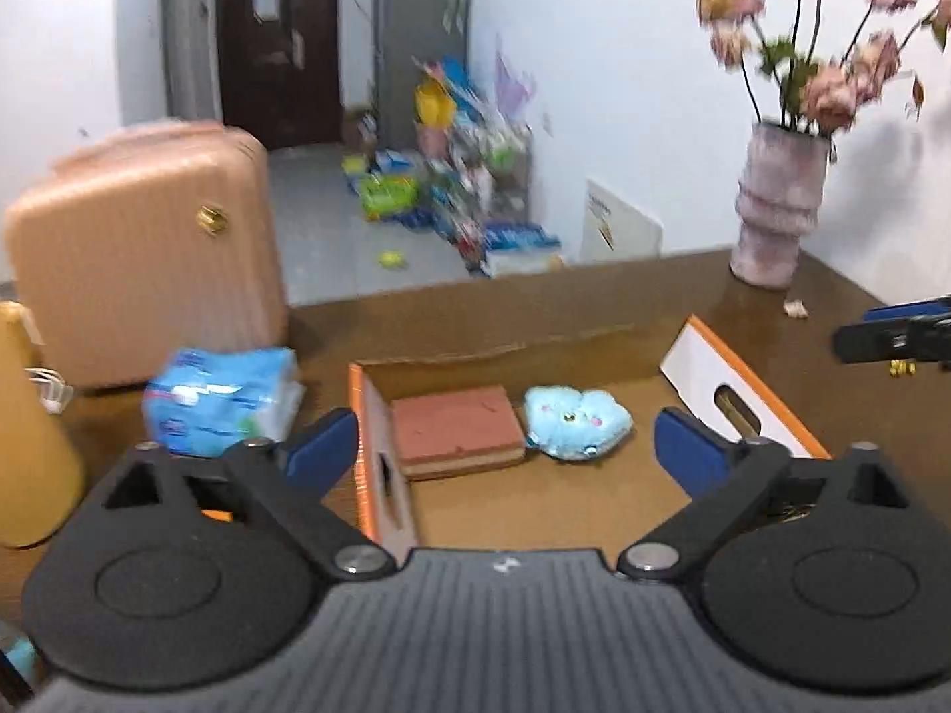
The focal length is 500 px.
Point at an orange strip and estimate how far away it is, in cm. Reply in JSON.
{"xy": [701, 329], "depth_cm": 46.2}
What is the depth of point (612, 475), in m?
0.389
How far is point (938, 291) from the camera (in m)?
0.567
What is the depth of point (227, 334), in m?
0.441
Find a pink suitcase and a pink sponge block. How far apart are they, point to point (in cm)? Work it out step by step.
Pink suitcase: at (145, 251), depth ≈ 37.2 cm
Pink sponge block: at (461, 431), depth ≈ 38.9 cm
Gap across the image ≈ 33.3 cm
Depth gap = 38.9 − 37.2 = 1.7 cm
Total distance = √(gap across the image² + depth gap²) = √(33.3² + 1.7²) = 33.3 cm
